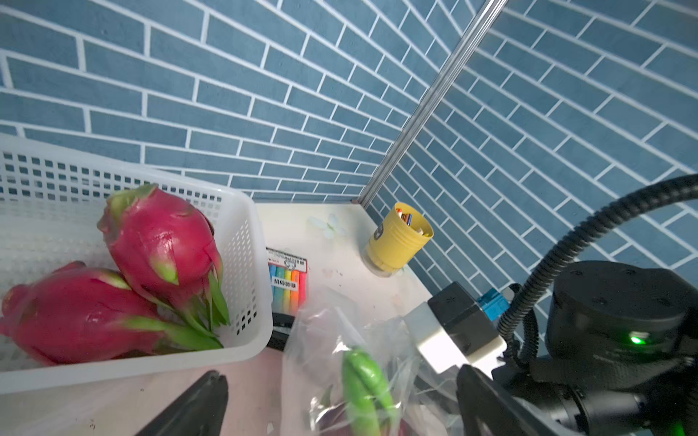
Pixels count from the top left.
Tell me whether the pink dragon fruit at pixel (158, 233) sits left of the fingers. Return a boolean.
True
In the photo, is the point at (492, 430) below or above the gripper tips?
Below.
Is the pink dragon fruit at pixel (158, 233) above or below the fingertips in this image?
Above.
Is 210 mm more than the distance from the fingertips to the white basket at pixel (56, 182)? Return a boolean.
False
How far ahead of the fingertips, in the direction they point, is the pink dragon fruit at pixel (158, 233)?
Roughly 5.7 in.
